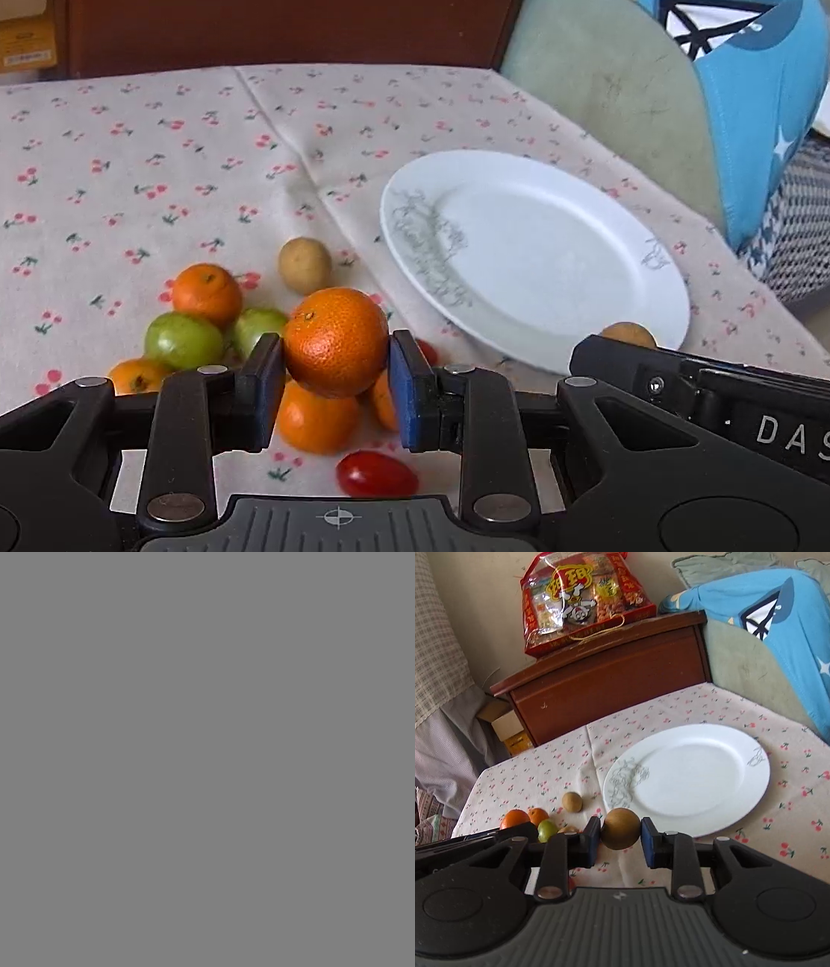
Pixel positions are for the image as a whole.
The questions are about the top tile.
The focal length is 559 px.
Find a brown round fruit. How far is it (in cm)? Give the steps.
Pixel: (304, 264)
Edges: (278, 274), (331, 257)
Size in the image = √((331 − 278)² + (274 − 257)²) = 56 px
Physical size ≈ 2.7 cm
Distance = focal length × physical size / size in the image = 559 × 2.7 / 56 = 27.0 cm
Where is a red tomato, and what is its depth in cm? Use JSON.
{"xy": [377, 473], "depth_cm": 18.4}
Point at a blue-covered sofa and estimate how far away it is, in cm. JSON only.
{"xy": [713, 47], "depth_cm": 36.0}
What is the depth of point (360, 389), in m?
0.141
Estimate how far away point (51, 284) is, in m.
0.239
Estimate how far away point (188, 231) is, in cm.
29.0
